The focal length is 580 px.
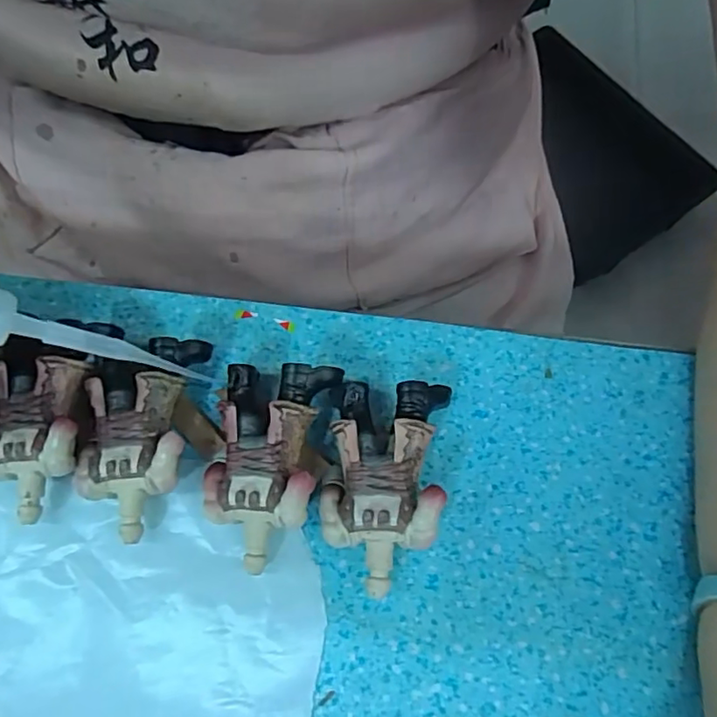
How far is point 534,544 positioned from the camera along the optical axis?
6.82 inches

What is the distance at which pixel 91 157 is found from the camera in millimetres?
310

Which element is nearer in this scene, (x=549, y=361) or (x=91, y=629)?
(x=91, y=629)

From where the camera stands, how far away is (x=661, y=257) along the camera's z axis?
103.4cm

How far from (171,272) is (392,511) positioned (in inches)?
8.39

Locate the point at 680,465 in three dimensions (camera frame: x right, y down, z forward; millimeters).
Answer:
(101, 34, 181)

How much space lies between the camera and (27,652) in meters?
0.167

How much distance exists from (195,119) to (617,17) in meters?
1.208

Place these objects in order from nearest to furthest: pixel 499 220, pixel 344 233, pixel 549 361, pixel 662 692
pixel 662 692, pixel 549 361, pixel 344 233, pixel 499 220

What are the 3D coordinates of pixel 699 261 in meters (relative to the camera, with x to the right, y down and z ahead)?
(0.580, -0.166, 0.980)

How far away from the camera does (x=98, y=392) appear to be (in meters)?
0.174

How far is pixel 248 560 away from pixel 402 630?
48 millimetres

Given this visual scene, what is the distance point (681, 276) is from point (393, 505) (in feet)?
3.359

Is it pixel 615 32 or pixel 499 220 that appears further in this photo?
pixel 615 32

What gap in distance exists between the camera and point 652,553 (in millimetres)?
172

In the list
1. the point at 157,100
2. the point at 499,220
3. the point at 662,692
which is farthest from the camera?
the point at 499,220

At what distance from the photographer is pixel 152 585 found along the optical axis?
17.1 cm

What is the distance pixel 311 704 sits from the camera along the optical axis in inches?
6.27

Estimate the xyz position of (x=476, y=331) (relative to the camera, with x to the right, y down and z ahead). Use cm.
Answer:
(4.1, -0.9, 19.8)

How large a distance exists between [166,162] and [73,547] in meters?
0.202

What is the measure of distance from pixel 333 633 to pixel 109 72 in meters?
0.239

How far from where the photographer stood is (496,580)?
0.556ft

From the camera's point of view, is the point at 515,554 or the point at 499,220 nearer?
the point at 515,554
